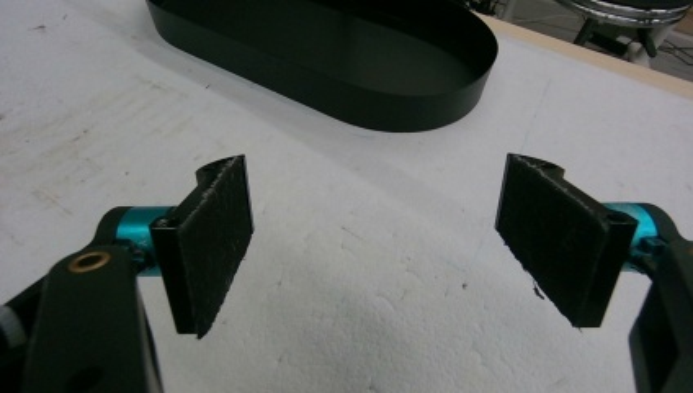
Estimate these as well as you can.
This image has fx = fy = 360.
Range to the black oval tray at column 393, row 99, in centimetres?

Approximately 21.3 centimetres.

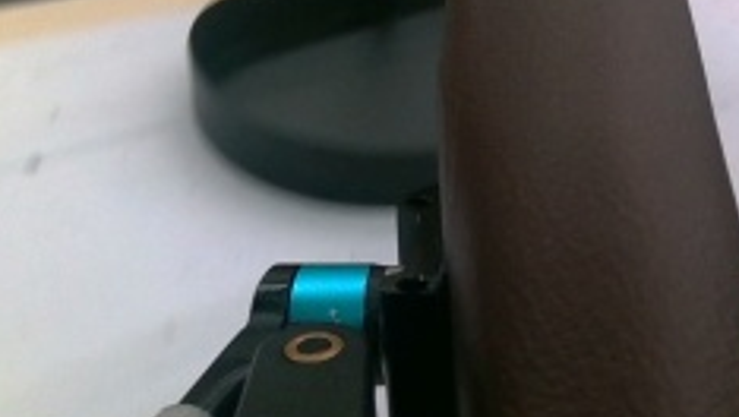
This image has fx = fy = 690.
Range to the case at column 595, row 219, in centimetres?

Approximately 7.0 centimetres.

